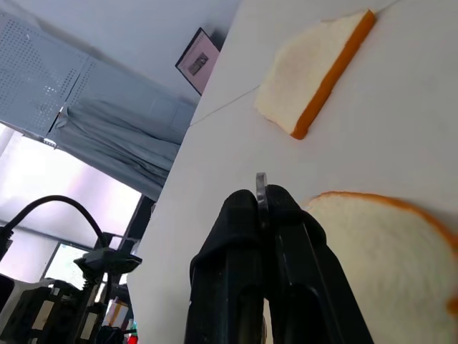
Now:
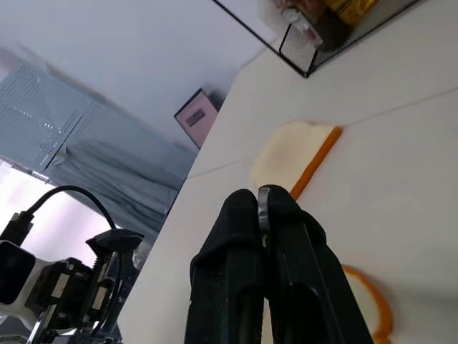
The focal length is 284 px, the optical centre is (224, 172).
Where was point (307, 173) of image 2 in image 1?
[326, 84]
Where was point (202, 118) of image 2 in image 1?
[204, 64]
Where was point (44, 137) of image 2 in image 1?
[43, 99]
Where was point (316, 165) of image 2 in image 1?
[339, 72]
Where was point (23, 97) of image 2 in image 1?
[15, 56]
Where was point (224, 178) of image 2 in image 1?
[226, 117]
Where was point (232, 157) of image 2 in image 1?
[234, 93]
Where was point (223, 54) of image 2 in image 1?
out of view
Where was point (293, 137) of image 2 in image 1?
[307, 44]
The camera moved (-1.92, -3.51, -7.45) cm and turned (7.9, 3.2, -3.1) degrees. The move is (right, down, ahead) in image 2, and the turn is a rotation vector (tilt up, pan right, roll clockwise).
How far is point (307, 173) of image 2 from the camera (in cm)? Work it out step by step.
Match in image 1: (326, 84)
Lens distortion: small
Without the rotation = (326, 84) rotated by (-7.9, -3.2, 3.1) degrees = (309, 131)
Disparity in y = 131 − 173 = -42 px
Pixels from centre = 131 − 172 = -41 px
Depth = (focal length × move down − pixels from centre × move ahead) / disparity = (284 × (-3.51) − (-41) × (-7.45)) / (-42) = (-996.84 − 305.45) / (-42) = -1302.29 / (-42) = 31.0 cm
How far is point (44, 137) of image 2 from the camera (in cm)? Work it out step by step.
Match in image 1: (43, 99)
Lens distortion: small
Without the rotation = (43, 99) rotated by (-7.9, -3.2, 3.1) degrees = (29, 128)
Disparity in x = 29 − 44 = -15 px
Pixels from centre = 29 − 224 = -195 px
Depth = (focal length × move right − pixels from centre × move ahead) / disparity = (284 × (-1.92) − (-195) × (-7.45)) / (-15) = (-545.28 − 1452.75) / (-15) = -1998.03 / (-15) = 133.2 cm
